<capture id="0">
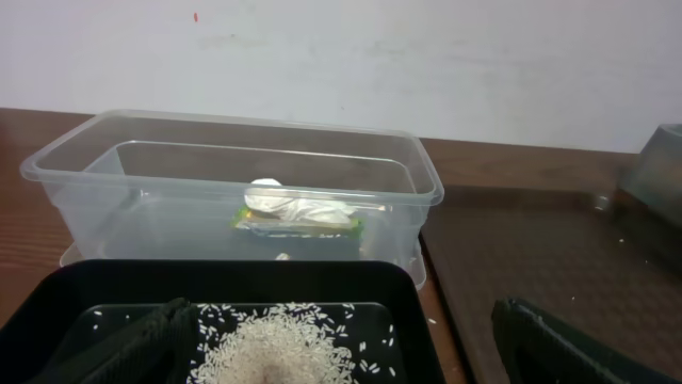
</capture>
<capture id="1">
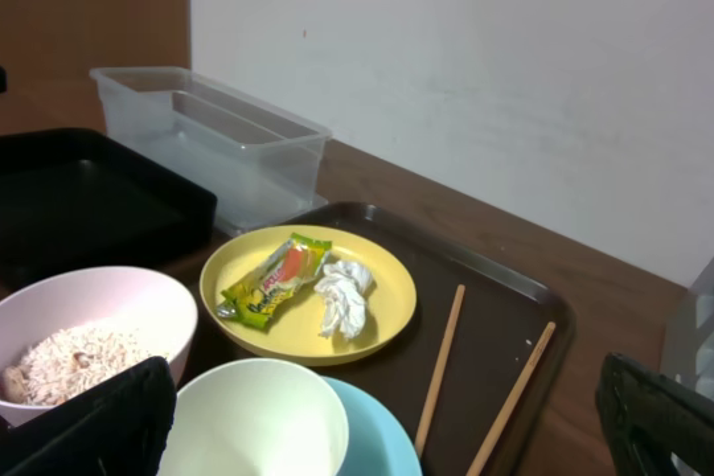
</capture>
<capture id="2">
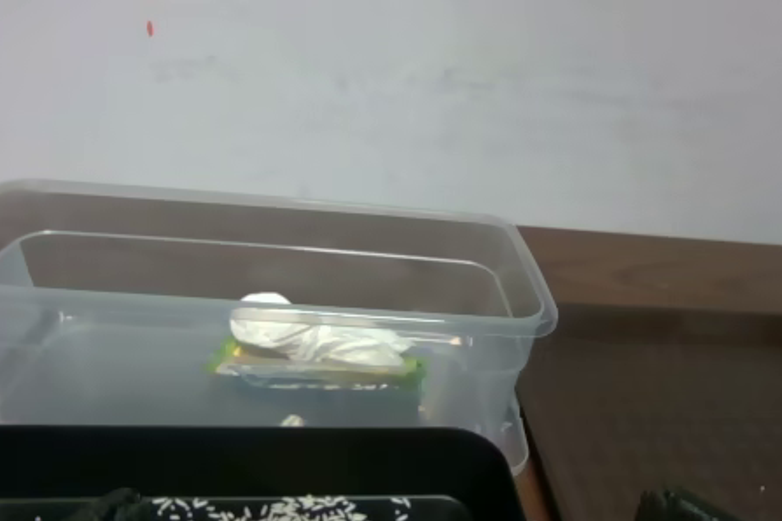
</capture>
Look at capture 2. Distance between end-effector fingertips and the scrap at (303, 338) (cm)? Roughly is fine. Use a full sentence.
The scrap at (303, 338) sits 18cm from the gripper's fingertips.
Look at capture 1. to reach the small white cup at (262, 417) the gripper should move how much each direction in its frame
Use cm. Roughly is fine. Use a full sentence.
To bring the fingertips to the small white cup at (262, 417), the gripper must move 6cm left, 11cm down and 9cm forward.
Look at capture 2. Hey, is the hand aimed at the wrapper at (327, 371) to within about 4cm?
No.
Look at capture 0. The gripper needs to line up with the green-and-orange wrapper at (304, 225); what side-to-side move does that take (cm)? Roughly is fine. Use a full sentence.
Relative to the jaws, the side-to-side position of the green-and-orange wrapper at (304, 225) is 3cm left.
